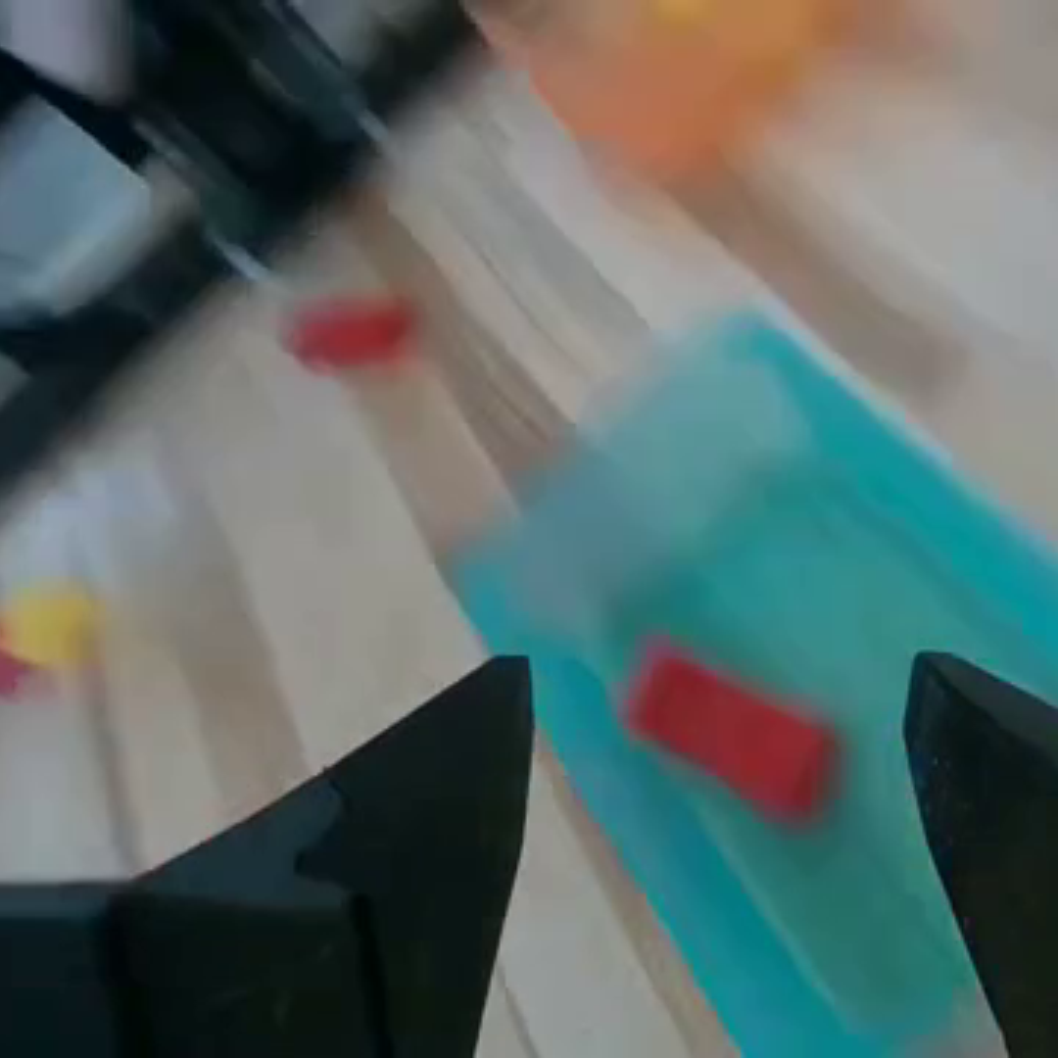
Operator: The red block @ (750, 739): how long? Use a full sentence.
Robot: Judging from the image, the red block @ (750, 739) is about 7 centimeters long.
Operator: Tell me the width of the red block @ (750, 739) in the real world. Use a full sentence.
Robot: In reality, the red block @ (750, 739) is 3 centimeters wide.
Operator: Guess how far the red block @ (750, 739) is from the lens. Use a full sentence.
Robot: The red block @ (750, 739) has a depth from the camera of 28 centimeters.
